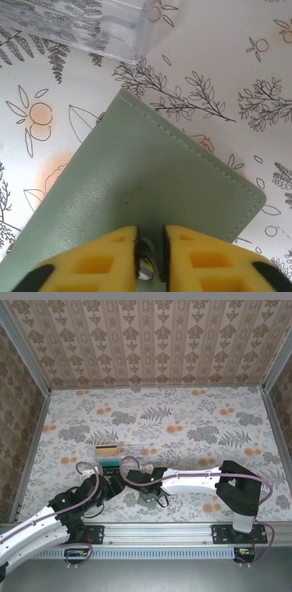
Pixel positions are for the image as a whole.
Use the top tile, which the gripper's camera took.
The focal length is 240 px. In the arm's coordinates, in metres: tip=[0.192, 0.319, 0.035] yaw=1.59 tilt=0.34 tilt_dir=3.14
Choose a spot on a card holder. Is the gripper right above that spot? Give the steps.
Card holder: pixel (135, 201)
Spot straight below the gripper: (151, 236)
Gap right in the image ≈ -0.006 m
Gap up in the image ≈ 0.014 m
Image right, in the arm's axes = (cos(yaw), sin(yaw)) = (cos(1.59), sin(1.59)) = (-0.019, 1.000)
Image up, in the arm's axes = (-sin(yaw), cos(yaw)) = (-1.000, -0.019)
Move = gap right · image right + gap up · image up = -0.006 · (-0.019, 1.000) + 0.014 · (-1.000, -0.019) = (-0.014, -0.006) m
Target = tip + move = (0.192, 0.319) + (-0.014, -0.006) = (0.178, 0.313) m
Length of the move = √((-0.014)² + (-0.006)²) = 0.015 m
Lined up (within 0.02 m)? 0.015 < 0.02, so yes
